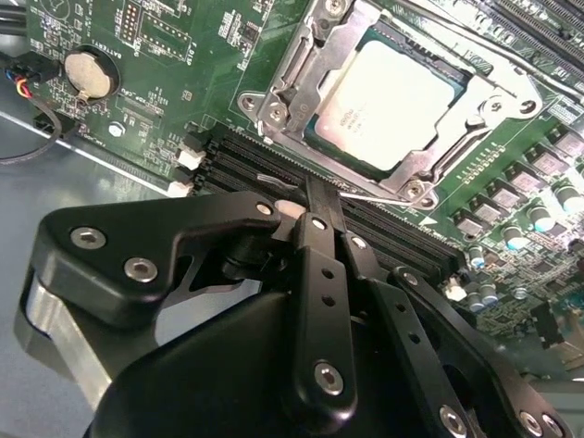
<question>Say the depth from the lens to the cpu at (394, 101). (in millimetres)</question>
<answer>139</answer>
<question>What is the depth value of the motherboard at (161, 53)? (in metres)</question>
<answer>0.150</answer>
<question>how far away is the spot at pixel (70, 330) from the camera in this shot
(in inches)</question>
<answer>2.6</answer>
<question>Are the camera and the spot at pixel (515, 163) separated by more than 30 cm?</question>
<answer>No.</answer>
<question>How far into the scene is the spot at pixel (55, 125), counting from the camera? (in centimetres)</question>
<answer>16.5</answer>
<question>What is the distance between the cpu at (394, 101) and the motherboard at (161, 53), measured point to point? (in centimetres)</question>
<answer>9.7</answer>
